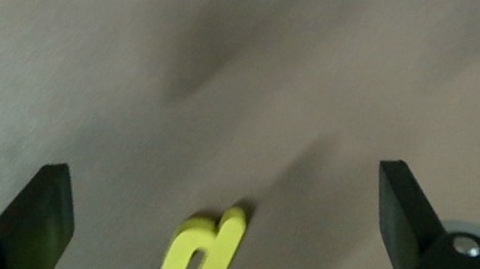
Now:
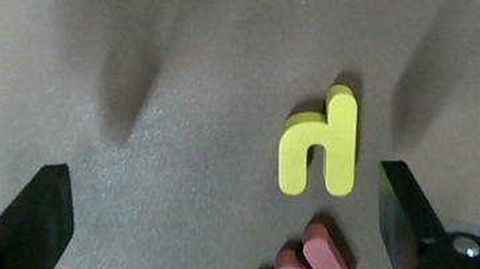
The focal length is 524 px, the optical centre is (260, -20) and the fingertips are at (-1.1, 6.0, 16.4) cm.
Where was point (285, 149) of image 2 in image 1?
[178, 244]
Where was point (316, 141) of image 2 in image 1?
[202, 246]
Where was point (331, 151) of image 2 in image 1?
[210, 259]
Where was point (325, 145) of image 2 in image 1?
[208, 253]
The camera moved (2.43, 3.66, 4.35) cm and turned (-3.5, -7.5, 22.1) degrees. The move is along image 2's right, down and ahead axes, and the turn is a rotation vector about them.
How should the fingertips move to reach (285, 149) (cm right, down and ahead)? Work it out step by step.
In image 1: (178, 244)
Lens distortion: small
With the camera's turn undone = (178, 244) rotated by (3.5, 7.5, -22.1) degrees = (343, 204)
Disparity in x = 343 − 285 = 58 px
Pixels from centre = 343 − 260 = 83 px
Depth = (focal length × move right − pixels from centre × move ahead) / disparity = (524 × 2.43 − 83 × 4.35) / 58 = (1273.32 − 361.05) / 58 = 912.27 / 58 = 15.7 cm
Right of the camera = (x − centre x) × depth / focal length = (285 − 260) × 15.7 / 524 = 0.7 cm
Down from the camera = (y − centre y) × depth / focal length = (149 − (-20)) × 15.7 / 524 = 5.1 cm
Offset = (right, down, depth) − fingertips = (0.7, 5.1, 15.7) − (-1.1, 6.0, 16.4) = (1.8, -0.9, -0.7) cm
Between the fingers? yes
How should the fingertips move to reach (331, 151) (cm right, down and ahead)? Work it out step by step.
In image 1: (210, 259)
Lens distortion: small
With the camera's turn undone = (210, 259) rotated by (3.5, 7.5, -22.1) degrees = (378, 208)
Disparity in y = 208 − 151 = 57 px
Pixels from centre = 208 − (-20) = 228 px
Depth = (focal length × move down − pixels from centre × move ahead) / disparity = (524 × 3.66 − 228 × 4.35) / 57 = (1917.84 − 991.8) / 57 = 926.04 / 57 = 16.2 cm
Right of the camera = (x − centre x) × depth / focal length = (331 − 260) × 16.2 / 524 = 2.2 cm
Down from the camera = (y − centre y) × depth / focal length = (151 − (-20)) × 16.2 / 524 = 5.3 cm
Offset = (right, down, depth) − fingertips = (2.2, 5.3, 16.2) − (-1.1, 6.0, 16.4) = (3.3, -0.7, -0.2) cm
Between the fingers? maybe
